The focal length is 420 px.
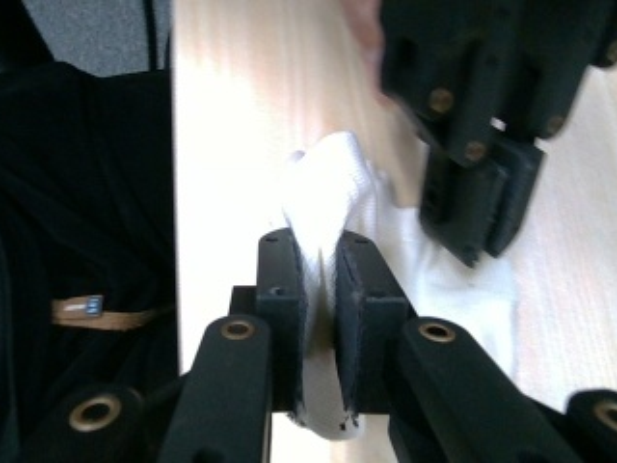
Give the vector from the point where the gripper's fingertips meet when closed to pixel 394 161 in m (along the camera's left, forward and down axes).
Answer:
(-0.037, 0.069, -0.036)

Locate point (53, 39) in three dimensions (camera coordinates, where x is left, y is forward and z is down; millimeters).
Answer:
(625, 968, -471)

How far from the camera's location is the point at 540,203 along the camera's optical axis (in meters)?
0.18

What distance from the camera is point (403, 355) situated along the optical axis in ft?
0.22

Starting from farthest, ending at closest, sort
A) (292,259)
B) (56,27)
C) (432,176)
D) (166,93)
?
1. (56,27)
2. (166,93)
3. (432,176)
4. (292,259)

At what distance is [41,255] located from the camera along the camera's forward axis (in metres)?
0.25

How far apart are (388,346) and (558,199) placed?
139 millimetres

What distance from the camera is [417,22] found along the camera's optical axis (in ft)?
0.32

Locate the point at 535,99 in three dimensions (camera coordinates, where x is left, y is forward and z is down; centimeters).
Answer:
(-6.5, 12.7, -3.8)

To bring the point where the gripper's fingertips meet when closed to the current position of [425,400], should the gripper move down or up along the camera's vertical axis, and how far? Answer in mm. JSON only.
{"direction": "down", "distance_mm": 16}

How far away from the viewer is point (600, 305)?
167mm

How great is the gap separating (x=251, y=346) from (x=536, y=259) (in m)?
0.15

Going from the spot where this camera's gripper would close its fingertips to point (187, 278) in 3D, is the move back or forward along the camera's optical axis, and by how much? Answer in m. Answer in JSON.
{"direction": "forward", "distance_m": 0.058}

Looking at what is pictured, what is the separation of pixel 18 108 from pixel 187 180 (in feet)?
0.61

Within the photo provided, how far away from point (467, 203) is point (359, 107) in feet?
0.26

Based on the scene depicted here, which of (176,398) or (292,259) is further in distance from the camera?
(292,259)

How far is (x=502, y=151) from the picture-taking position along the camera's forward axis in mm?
134

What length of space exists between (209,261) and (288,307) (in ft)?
0.35

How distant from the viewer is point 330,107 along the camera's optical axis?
0.19 meters

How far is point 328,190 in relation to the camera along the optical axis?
0.10 meters

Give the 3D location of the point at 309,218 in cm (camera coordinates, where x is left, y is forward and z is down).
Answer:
(0.0, 10.0, -0.3)

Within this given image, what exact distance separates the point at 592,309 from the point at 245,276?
0.13 metres

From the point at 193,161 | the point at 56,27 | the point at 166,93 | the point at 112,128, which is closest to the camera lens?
the point at 193,161

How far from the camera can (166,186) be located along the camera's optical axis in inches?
11.42

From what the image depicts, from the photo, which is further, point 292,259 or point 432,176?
point 432,176

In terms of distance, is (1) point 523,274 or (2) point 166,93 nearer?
(1) point 523,274

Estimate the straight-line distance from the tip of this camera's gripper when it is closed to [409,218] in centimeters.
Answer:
7.3
